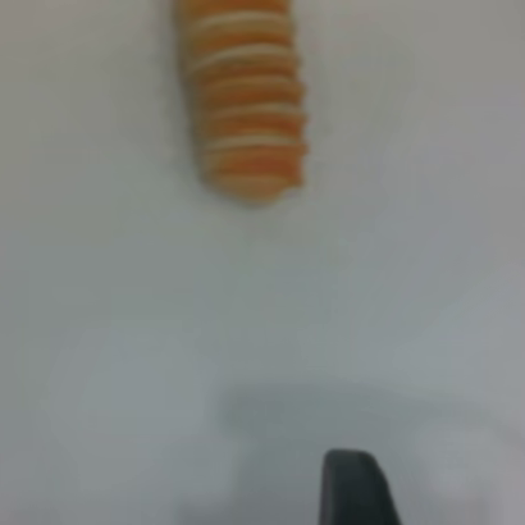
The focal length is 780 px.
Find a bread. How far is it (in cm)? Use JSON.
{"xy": [240, 58], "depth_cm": 39.6}
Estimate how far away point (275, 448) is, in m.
0.412
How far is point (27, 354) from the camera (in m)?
0.414
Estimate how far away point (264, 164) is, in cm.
39.2
